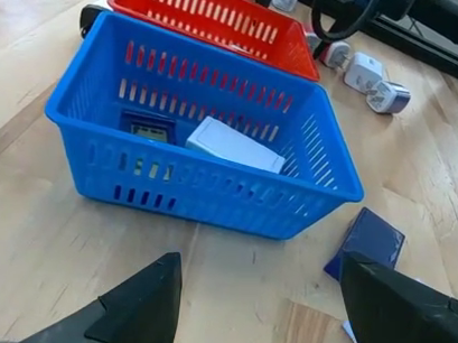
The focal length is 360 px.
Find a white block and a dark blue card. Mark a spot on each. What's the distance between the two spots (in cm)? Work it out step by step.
White block: at (236, 148), depth ≈ 23.6 cm
Dark blue card: at (368, 241), depth ≈ 22.4 cm
Gap in the image plane ≈ 10.1 cm
Depth gap = 23.6 - 22.4 = 1.2 cm
Total distance = √(gap in the image plane² + depth gap²) = √(10.1² + 1.2²) = 10.2 cm
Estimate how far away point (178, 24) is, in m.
0.325
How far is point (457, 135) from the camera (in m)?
0.448
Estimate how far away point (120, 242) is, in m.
0.182
